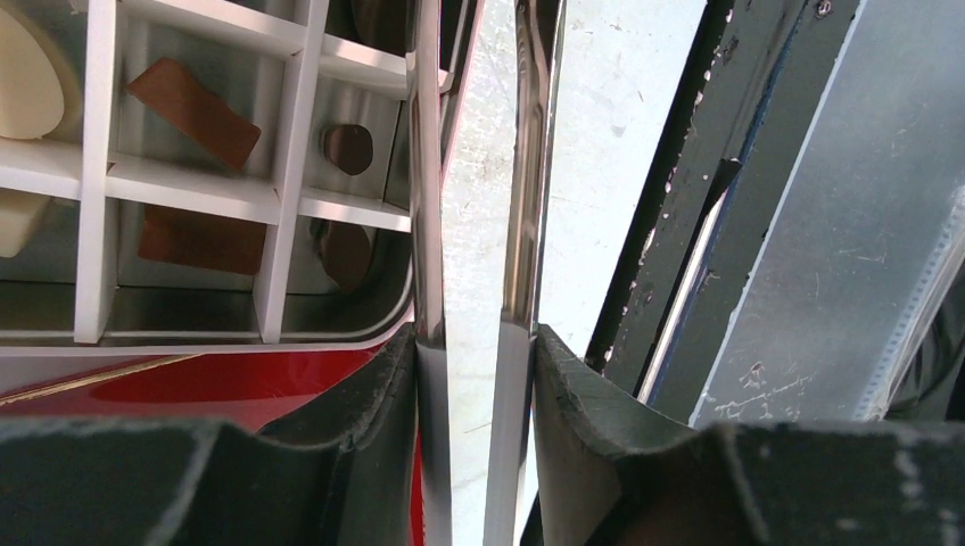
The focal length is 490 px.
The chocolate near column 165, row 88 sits 14.2 centimeters from the camera.
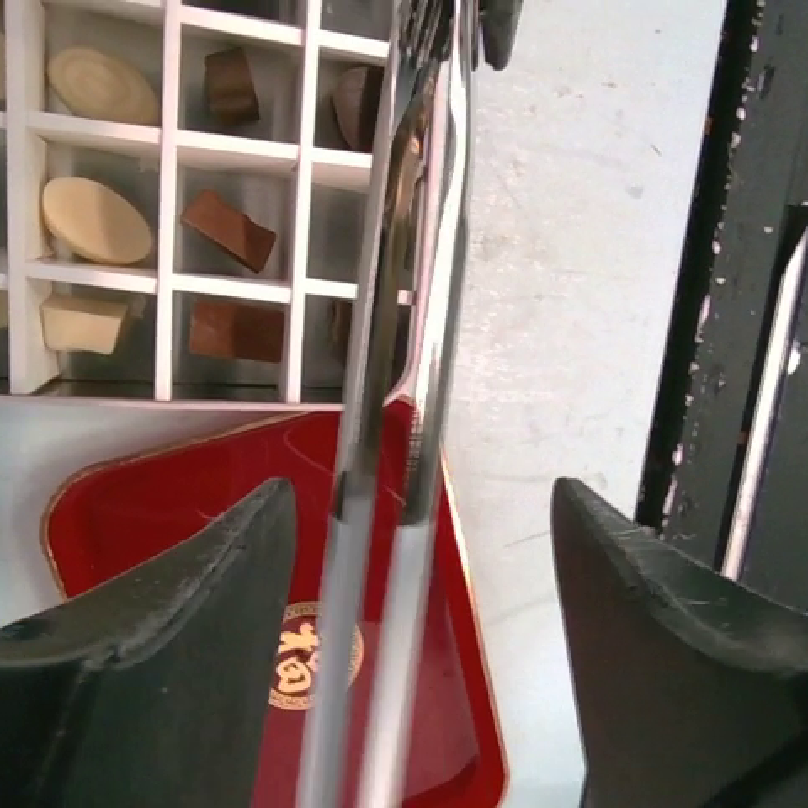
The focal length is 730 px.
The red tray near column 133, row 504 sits 30.6 centimeters from the camera.
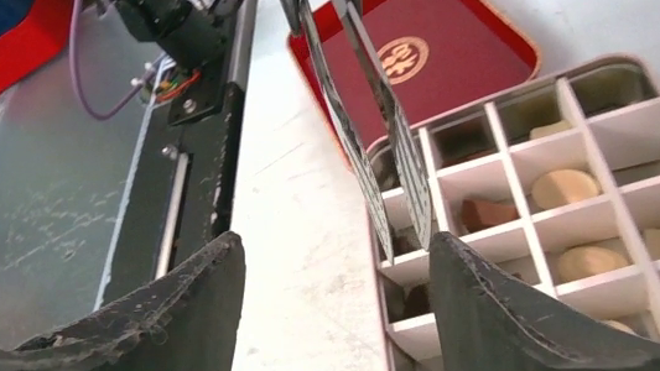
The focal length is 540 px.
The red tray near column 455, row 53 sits 45.4 centimeters from the camera.
